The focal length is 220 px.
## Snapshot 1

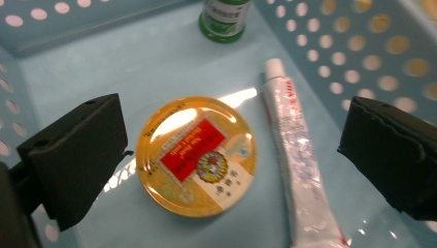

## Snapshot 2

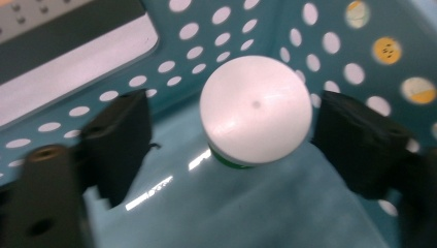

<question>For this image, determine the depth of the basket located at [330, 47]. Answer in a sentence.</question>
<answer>The distance from the camera to the basket located at [330, 47] is 9.0 centimeters.</answer>
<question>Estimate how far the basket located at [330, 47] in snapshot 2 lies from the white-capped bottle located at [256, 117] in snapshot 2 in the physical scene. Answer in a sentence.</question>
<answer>Taking depth into account, the white-capped bottle located at [256, 117] in snapshot 2 and the basket located at [330, 47] in snapshot 2 are 4.4 centimeters apart.</answer>
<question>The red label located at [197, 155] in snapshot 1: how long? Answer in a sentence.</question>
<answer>The estimated length of the red label located at [197, 155] in snapshot 1 is 3.5 centimeters.</answer>
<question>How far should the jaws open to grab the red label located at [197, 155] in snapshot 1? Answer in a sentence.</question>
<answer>The red label located at [197, 155] in snapshot 1 is roughly 1.5 centimeters across.</answer>
